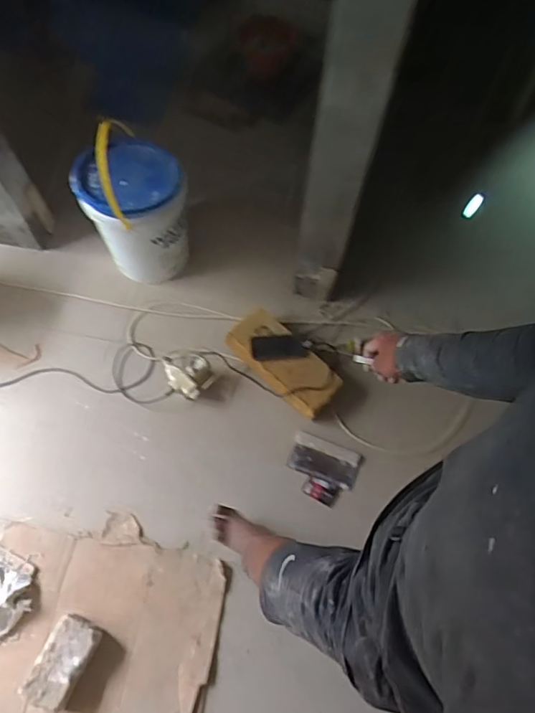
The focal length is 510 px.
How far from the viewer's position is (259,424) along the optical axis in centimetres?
163.5

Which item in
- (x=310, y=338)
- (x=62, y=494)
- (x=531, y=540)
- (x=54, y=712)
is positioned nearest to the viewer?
(x=531, y=540)

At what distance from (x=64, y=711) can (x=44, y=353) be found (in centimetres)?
97.3

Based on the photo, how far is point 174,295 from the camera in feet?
5.915

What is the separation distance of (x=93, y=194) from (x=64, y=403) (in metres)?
0.623

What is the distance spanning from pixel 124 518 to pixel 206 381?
1.518 ft

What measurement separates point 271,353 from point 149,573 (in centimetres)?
70.8

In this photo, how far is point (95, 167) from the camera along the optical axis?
4.625 ft

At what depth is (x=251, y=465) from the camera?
1614 mm

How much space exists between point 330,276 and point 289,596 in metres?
1.055

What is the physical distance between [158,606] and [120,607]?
102 millimetres

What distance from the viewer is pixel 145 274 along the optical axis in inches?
64.83

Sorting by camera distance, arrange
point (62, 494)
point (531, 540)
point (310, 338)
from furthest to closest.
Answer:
point (310, 338) > point (62, 494) > point (531, 540)

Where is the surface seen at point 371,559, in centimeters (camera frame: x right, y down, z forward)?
(13.2, 25.8, 65.3)

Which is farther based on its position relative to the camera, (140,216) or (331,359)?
(331,359)

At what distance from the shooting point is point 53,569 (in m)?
1.392

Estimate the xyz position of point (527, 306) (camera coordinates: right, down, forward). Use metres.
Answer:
(0.845, -0.162, 1.665)

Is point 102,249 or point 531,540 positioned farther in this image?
point 102,249

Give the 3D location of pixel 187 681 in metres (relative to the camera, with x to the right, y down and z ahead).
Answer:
(-0.200, 0.812, 1.280)

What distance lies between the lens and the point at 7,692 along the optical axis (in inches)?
50.04

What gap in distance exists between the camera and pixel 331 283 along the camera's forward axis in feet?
5.293

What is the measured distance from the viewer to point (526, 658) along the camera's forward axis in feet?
0.786
